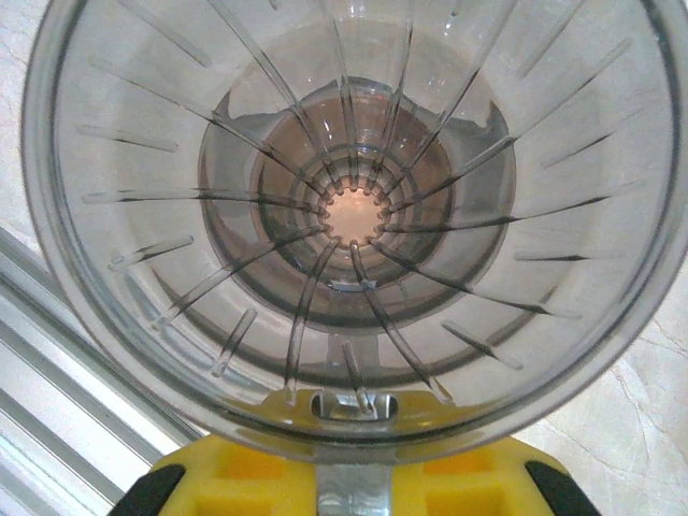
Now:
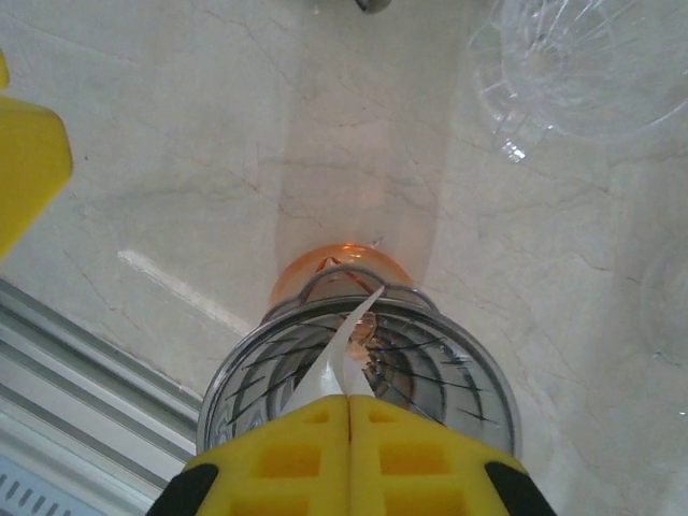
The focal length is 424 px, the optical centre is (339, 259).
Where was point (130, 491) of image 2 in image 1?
[45, 482]
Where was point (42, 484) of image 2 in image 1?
out of view
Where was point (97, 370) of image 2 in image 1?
[32, 303]
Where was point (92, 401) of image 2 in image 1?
[19, 345]
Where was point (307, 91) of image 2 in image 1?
out of view
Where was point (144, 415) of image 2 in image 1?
[80, 368]
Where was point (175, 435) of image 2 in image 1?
[116, 400]
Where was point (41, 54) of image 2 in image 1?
out of view
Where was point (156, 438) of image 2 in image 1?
[91, 402]
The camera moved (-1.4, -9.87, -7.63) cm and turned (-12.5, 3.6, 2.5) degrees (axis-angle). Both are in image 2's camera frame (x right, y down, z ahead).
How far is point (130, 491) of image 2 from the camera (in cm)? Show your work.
Same point in image 1: (45, 482)
Lens distortion: small
With the camera's turn undone = (45, 482) rotated by (12.5, -3.6, -2.5) degrees = (40, 394)
Parallax in y = 394 - 491 = -97 px
Pixels from centre = 394 - 259 = 135 px
Depth = (focal length * move down - pixels from centre * move ahead) / parallax = (424 * (-9.87) - 135 * (-7.63)) / (-97) = (-4184.88 - (-1030.05)) / (-97) = -3154.83 / (-97) = 32.5 cm
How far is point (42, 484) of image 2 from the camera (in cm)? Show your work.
Same point in image 1: out of view, so can't triangulate
Estimated depth: about 32.1 cm
